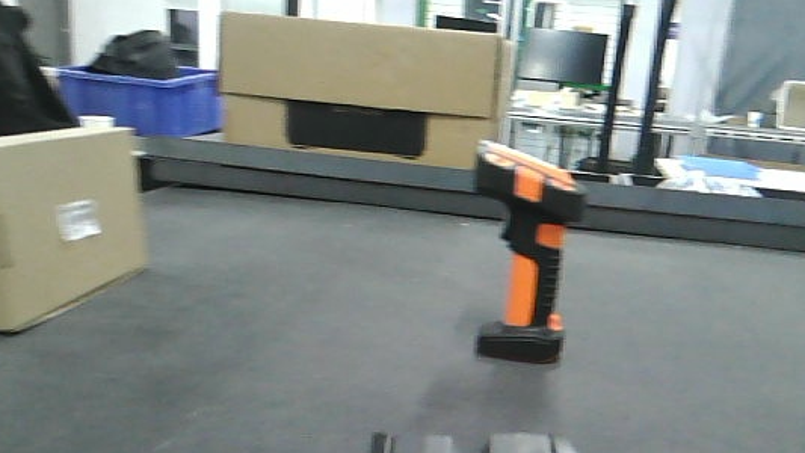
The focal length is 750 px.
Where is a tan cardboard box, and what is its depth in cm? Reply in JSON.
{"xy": [65, 224], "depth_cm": 68.3}
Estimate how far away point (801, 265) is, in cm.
107.5
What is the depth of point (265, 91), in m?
1.24
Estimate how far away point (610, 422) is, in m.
0.55
